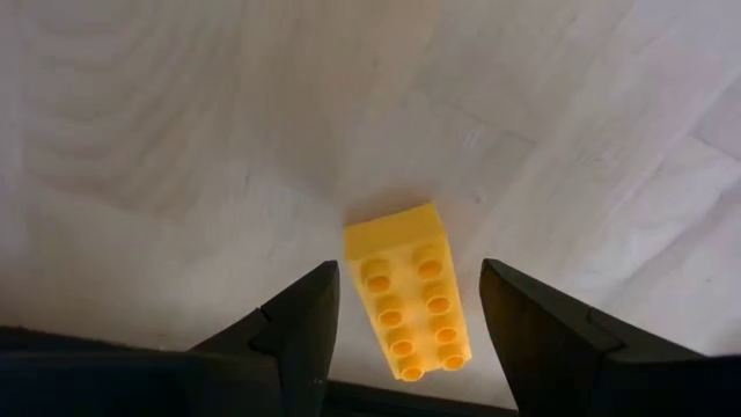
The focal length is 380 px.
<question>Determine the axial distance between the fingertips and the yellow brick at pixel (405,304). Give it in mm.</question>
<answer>13</answer>
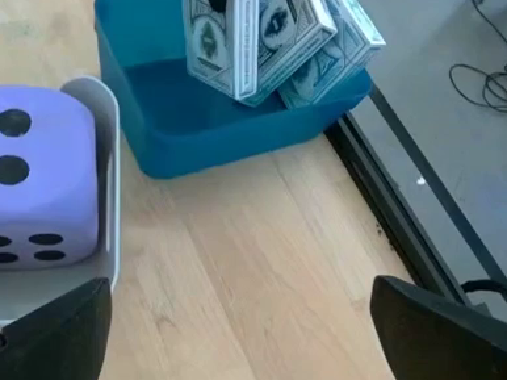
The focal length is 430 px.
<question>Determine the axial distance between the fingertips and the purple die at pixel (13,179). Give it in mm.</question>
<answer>99</answer>
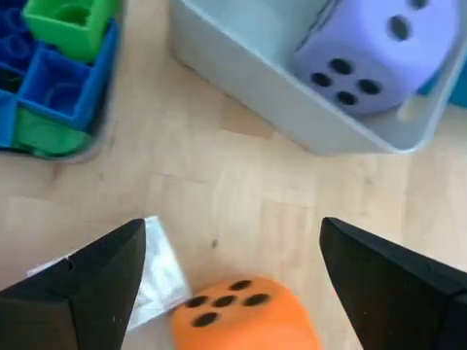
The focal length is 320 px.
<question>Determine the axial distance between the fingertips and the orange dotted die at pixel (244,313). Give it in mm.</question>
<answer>46</answer>
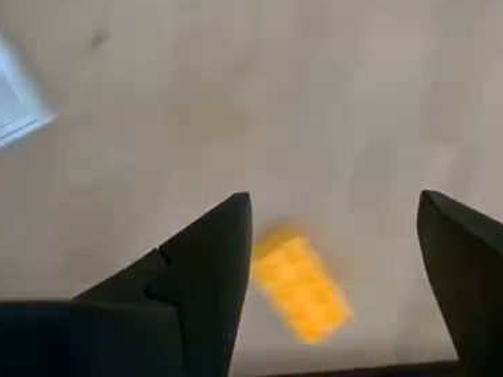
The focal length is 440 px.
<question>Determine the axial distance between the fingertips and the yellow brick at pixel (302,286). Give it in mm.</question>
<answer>101</answer>
